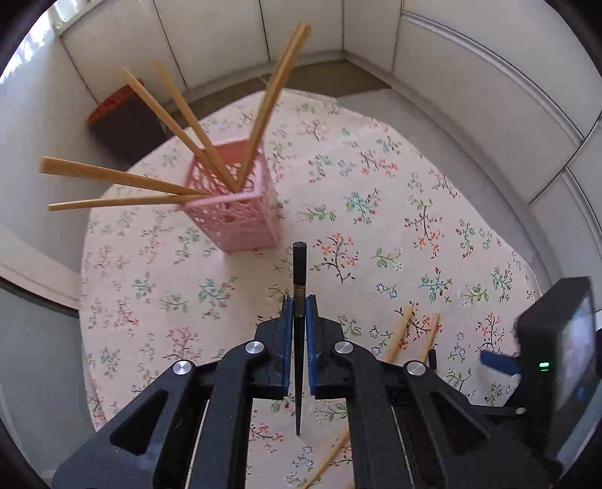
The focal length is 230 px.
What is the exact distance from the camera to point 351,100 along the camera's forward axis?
32.99 inches

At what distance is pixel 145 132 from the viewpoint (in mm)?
648

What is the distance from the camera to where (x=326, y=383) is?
0.07 m

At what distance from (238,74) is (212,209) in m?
1.03

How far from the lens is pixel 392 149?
1.091ft

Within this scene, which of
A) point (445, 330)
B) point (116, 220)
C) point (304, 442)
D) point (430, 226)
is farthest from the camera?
point (116, 220)

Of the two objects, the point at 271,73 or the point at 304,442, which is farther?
the point at 271,73

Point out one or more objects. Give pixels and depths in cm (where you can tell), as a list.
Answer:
- black chopstick [299, 271]: 12.5 cm
- pink perforated holder [235, 205]: 20.4 cm
- floral cloth [376, 211]: 28.4 cm
- red-topped dark stool [120, 113]

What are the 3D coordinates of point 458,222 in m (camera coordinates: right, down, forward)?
(0.219, -0.032, 0.270)

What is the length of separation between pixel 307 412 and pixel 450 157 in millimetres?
876

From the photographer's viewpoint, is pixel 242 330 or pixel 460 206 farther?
pixel 460 206

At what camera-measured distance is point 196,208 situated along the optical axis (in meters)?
0.20

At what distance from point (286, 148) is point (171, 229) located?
21.2 centimetres

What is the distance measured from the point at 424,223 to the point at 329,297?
0.16m

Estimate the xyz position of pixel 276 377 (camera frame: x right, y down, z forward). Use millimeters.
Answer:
(-8, 43, 68)

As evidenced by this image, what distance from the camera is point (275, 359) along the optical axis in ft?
0.25

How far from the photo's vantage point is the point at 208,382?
0.06 m

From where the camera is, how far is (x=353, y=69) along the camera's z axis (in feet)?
3.24
